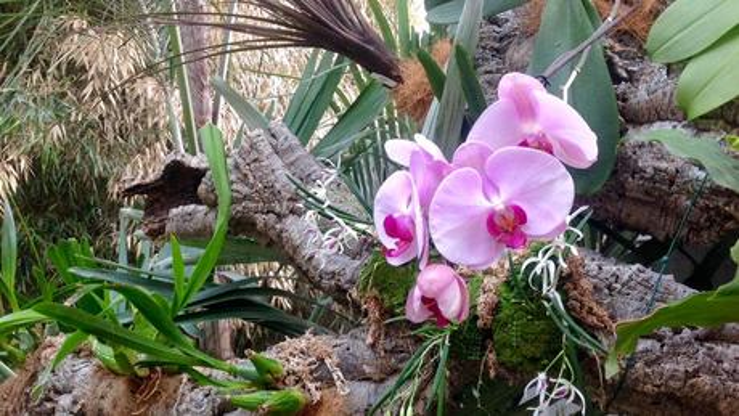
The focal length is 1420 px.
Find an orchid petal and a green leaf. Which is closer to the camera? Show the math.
Orchid petal: pixel (463, 220), depth ≈ 91.7 cm
Green leaf: pixel (222, 212), depth ≈ 120.9 cm
Compare the depths: 91.7 < 120.9
Answer: orchid petal
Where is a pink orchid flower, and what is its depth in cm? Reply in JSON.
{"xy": [500, 206], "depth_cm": 91.4}
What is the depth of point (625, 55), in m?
1.261
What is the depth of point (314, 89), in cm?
169.3
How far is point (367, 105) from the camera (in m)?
1.592
